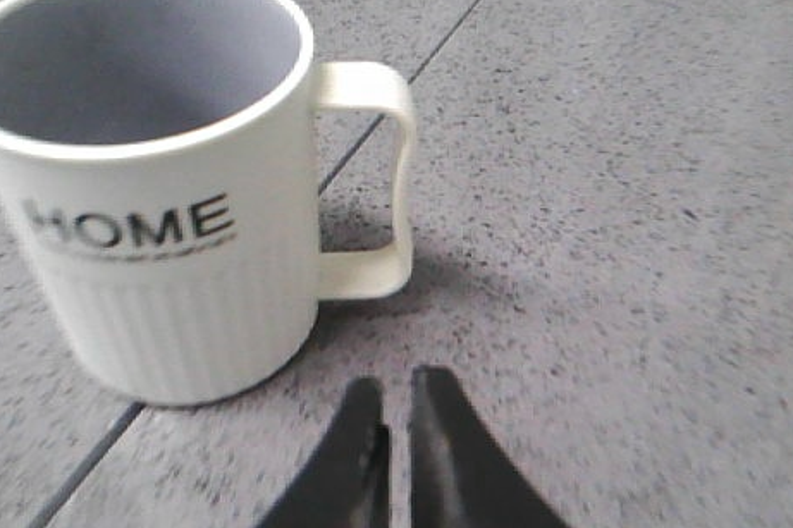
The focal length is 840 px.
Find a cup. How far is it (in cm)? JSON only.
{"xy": [133, 102], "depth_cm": 23.8}
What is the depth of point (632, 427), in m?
0.234
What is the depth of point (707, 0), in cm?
40.4
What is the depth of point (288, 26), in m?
0.206
